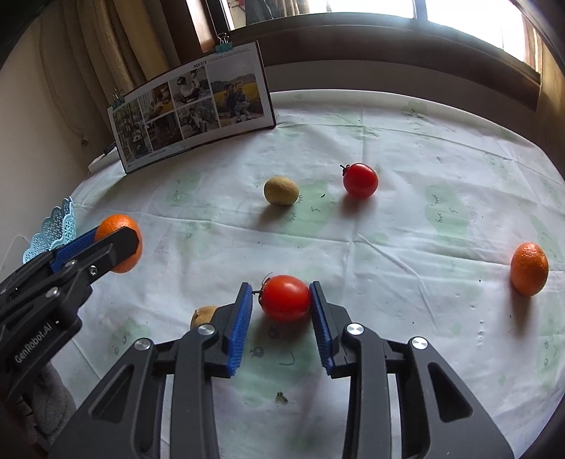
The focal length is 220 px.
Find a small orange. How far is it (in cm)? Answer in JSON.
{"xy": [114, 222], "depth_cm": 11.0}
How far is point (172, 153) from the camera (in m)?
0.31
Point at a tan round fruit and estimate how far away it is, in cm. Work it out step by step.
Pixel: (281, 191)
Edge pixels: (263, 190), (298, 190)
Size in pixels = 298 - 263 = 35 px
Actual size ≈ 2.8 cm
Distance from the camera = focal length · actual size / size in pixels = 220 · 2.8 / 35 = 17.6 cm
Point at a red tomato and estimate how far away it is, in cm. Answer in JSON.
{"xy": [360, 179], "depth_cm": 15.8}
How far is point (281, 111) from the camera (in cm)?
32.3
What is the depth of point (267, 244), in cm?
16.0
